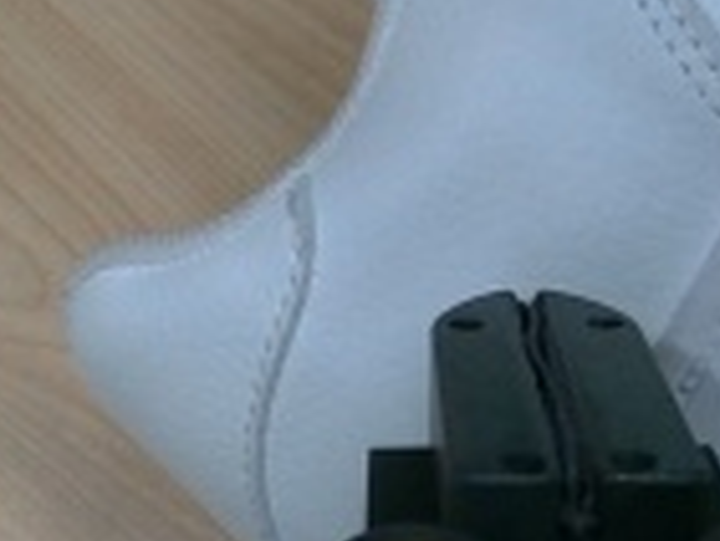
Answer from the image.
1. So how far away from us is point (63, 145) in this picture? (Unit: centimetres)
21
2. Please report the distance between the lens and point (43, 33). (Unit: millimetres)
212
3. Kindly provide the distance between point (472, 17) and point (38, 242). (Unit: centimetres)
11
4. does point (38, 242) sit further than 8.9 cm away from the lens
Yes.
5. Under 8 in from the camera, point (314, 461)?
Yes.
